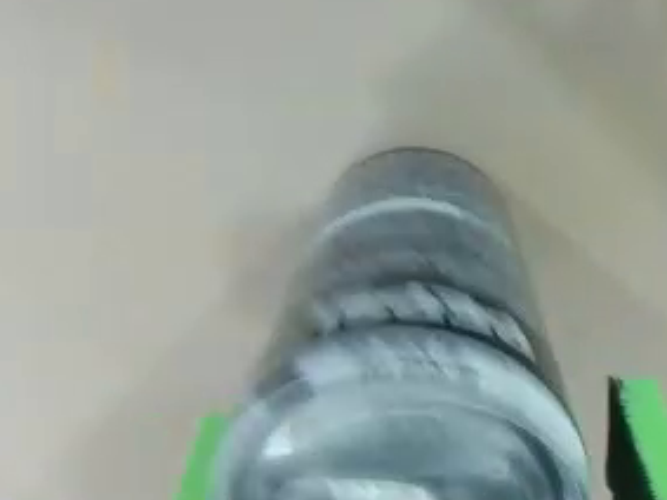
how far away is the surface at (x=573, y=477) from the camera in this shot ~10.9 cm
Which of the two, the surface at (x=67, y=343) or the can at (x=399, y=472), is further from the camera? the surface at (x=67, y=343)
depth from camera for the surface at (x=592, y=338) ~24.7 cm
which one is more distant the surface at (x=411, y=373) or the surface at (x=300, y=43) the surface at (x=300, y=43)
how far between the surface at (x=411, y=373) and the can at (x=399, y=472) ~1.3 cm
What's the distance from my viewpoint to the surface at (x=159, y=161)? ~24.9 cm
